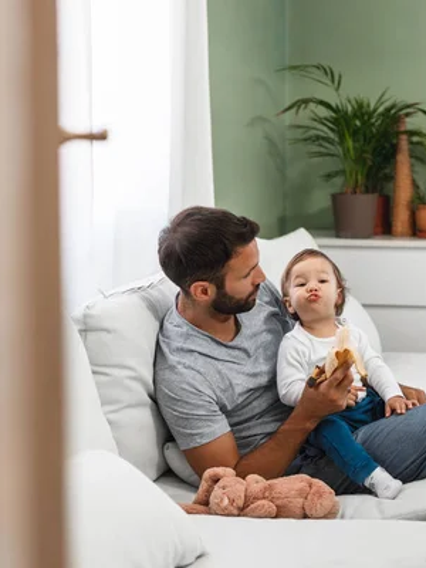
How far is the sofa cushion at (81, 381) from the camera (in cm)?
199.9
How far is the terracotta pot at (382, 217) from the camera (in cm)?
441.8
